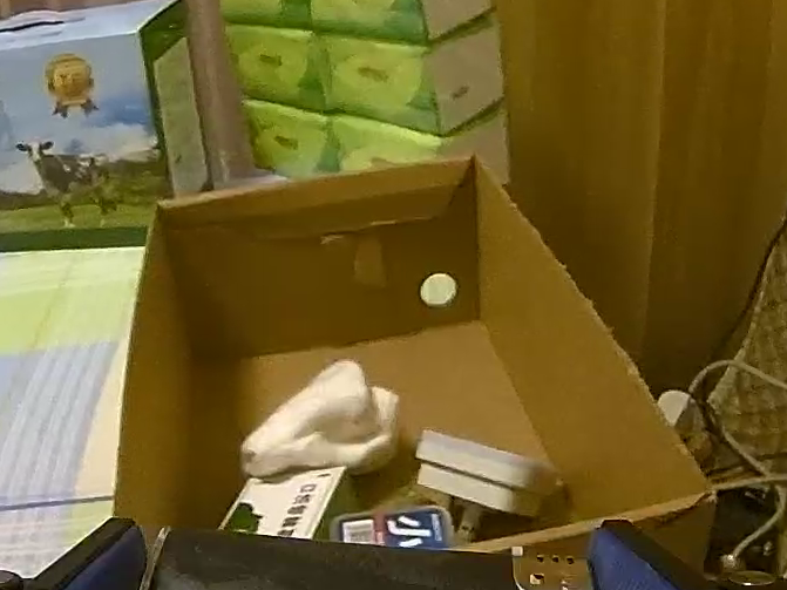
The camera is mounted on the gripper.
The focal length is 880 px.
Prompt: How far does the white cloth located at (341, 420) extend at its longest?
Response: 7.3 cm

Prompt: Where along the depth axis is the white cloth located at (341, 420), counting from the camera?
Response: 46.1 cm

Prompt: From this photo, how wide is the white cloth located at (341, 420)?
Response: 5.0 cm

